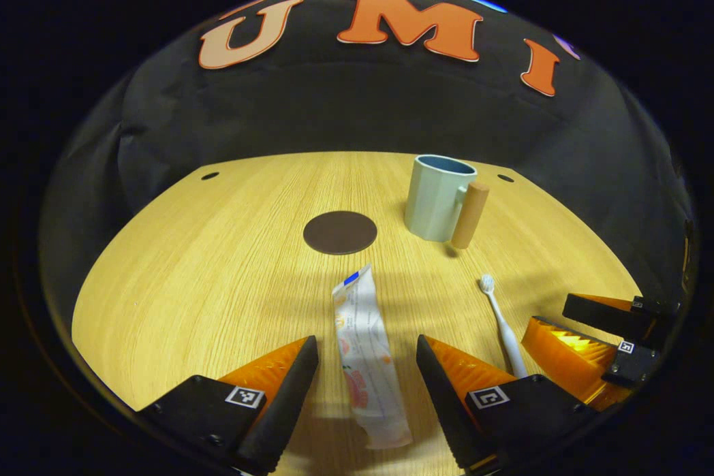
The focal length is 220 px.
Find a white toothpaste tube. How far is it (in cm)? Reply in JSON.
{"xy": [366, 354], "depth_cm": 14.9}
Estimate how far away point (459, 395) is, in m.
0.071
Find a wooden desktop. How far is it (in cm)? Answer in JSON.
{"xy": [203, 272], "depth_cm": 20.9}
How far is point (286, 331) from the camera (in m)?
0.172
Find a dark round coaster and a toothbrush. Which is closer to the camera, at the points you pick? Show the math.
Dark round coaster: at (340, 232), depth ~ 27.8 cm
Toothbrush: at (501, 323), depth ~ 17.5 cm
Depths: 17.5 < 27.8
Closer to the camera: toothbrush
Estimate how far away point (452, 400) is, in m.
0.071
